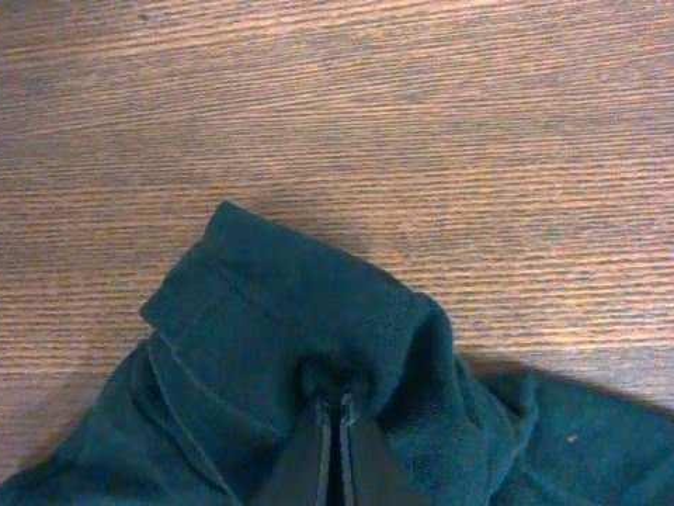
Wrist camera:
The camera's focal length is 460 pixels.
Tell me which of the spot at (664,326) and the spot at (66,151) sits nearer to the lens.
the spot at (664,326)
The spot at (639,107) is how far from the spot at (603,186)?
approximately 30 millimeters
the depth at the spot at (61,460)?
approximately 152 millimeters
Estimate how far the spot at (518,146) lies from the spot at (664,326) in the physical scene.
approximately 73 millimeters
What distance is the spot at (518,146) from the camera at?
approximately 153 millimeters
what is distance between the spot at (625,291) and the spot at (61,460)
approximately 193 millimeters
